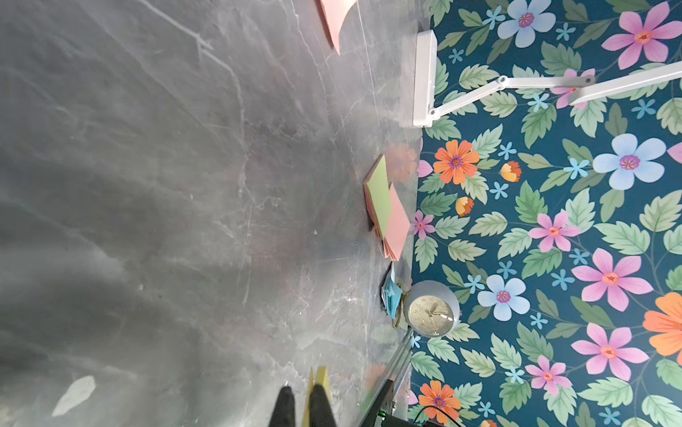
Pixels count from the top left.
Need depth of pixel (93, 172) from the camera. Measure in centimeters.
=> 9.5 centimeters
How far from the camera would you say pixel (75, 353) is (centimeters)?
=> 9.1 centimeters
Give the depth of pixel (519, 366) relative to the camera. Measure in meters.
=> 0.656 meters
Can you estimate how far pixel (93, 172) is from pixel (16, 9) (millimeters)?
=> 44 millimeters
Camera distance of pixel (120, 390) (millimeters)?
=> 105 millimeters
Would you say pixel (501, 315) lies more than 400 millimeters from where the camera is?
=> Yes
